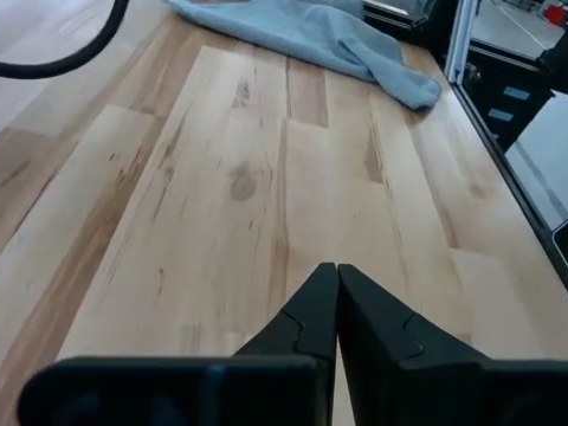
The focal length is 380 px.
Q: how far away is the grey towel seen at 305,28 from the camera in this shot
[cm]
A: It's about 46.5 cm away.
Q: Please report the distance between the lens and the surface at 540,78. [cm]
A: 60.6 cm from the camera.
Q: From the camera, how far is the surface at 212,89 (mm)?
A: It's 347 mm away.
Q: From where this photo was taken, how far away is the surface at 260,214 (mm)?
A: Close to 253 mm.
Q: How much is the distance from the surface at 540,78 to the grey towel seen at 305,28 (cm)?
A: Approximately 42.2 cm.
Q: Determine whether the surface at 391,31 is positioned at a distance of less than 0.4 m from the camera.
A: No
